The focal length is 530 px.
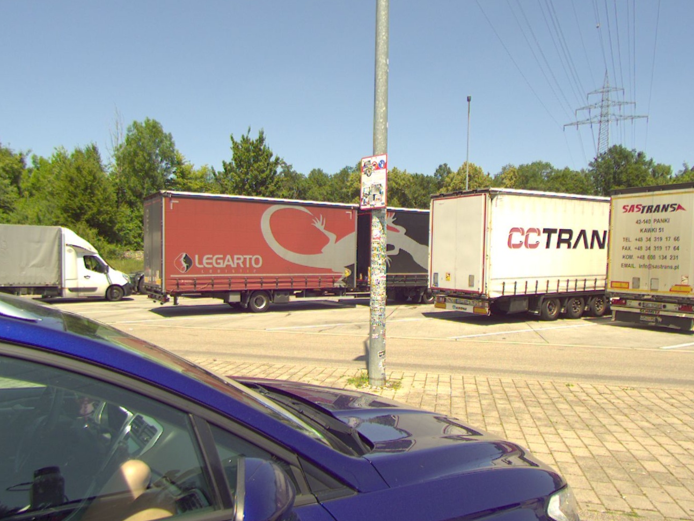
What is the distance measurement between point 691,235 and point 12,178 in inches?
1940

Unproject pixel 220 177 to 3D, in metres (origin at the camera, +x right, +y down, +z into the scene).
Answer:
(-10.88, -6.83, 45.01)

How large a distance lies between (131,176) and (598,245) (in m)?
32.7

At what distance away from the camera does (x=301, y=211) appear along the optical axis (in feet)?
65.3

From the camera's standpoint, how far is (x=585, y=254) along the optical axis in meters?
19.0

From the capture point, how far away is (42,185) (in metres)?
39.2

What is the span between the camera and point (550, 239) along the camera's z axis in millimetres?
17944

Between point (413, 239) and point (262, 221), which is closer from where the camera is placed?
point (262, 221)

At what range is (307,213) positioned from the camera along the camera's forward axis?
2004 centimetres

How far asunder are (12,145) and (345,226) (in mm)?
42333

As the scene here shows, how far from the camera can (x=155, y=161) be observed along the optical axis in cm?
4021

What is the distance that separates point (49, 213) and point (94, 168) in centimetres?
683

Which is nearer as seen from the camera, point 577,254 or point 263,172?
point 577,254

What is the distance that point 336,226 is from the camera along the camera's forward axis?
68.0 ft

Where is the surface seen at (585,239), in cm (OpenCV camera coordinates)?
(823, -66, 1904)

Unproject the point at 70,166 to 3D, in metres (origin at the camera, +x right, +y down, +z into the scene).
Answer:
(-19.67, -6.39, 36.49)

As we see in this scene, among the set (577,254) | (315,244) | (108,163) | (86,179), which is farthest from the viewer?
(108,163)

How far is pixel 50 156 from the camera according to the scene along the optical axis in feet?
140

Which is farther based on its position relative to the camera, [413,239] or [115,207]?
[115,207]

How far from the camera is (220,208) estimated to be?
59.1ft

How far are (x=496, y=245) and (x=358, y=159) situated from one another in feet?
35.0

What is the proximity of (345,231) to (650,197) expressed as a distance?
1017 cm

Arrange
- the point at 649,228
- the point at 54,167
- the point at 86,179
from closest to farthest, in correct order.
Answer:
1. the point at 649,228
2. the point at 86,179
3. the point at 54,167
